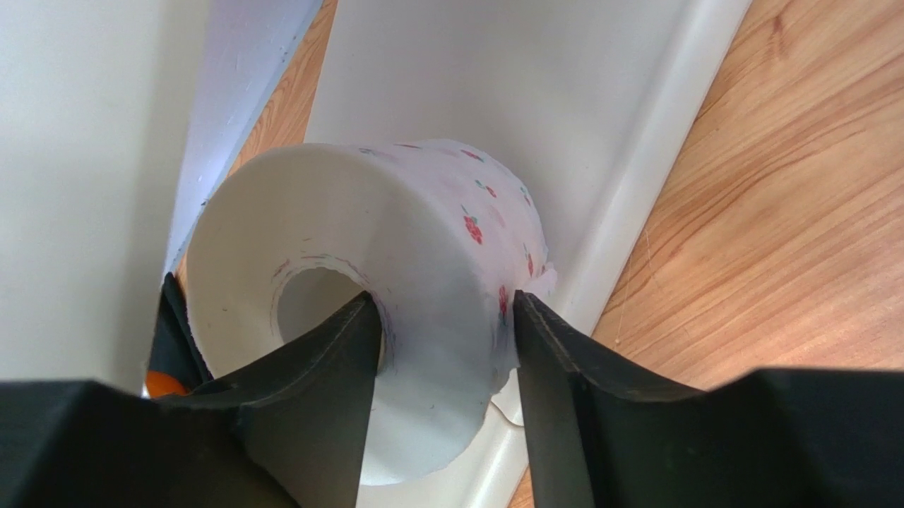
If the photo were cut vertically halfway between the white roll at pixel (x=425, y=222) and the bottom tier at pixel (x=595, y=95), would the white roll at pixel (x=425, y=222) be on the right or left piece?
Left
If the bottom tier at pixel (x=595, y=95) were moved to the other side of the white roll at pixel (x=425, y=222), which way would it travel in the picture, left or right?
Left
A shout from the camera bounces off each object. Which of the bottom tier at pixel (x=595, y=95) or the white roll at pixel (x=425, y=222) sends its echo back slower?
The bottom tier
